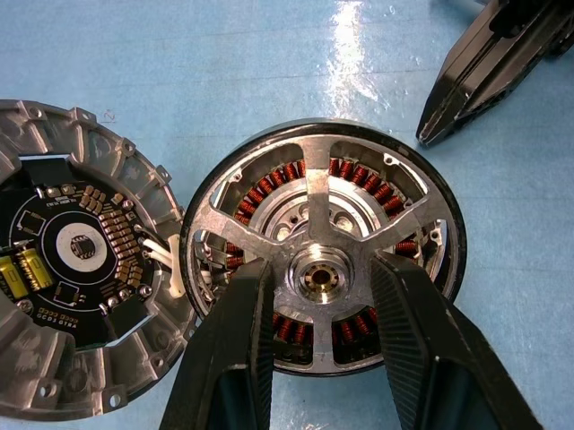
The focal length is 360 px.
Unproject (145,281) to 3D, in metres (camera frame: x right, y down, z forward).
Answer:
(-0.048, 0.022, 0.121)

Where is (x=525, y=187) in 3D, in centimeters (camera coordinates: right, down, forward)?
(11.3, -1.4, 16.6)

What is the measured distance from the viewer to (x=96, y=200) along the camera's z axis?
11.8 centimetres

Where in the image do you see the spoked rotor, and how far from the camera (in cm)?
(324, 264), 9.8 cm

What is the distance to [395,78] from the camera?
0.19m

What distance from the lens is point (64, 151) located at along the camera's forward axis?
0.11 m

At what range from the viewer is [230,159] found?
0.10 metres

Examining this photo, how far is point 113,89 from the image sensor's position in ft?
0.73

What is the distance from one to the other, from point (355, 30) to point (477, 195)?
11.6 centimetres

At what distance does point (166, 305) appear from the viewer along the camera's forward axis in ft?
0.40

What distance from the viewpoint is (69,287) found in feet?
0.33

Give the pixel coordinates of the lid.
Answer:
(67, 268)

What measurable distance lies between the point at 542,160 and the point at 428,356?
155 millimetres

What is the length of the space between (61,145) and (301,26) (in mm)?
156

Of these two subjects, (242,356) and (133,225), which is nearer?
(242,356)

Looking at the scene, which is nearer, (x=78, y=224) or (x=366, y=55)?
(x=78, y=224)

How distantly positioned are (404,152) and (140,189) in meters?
0.09

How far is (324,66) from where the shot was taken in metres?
0.20
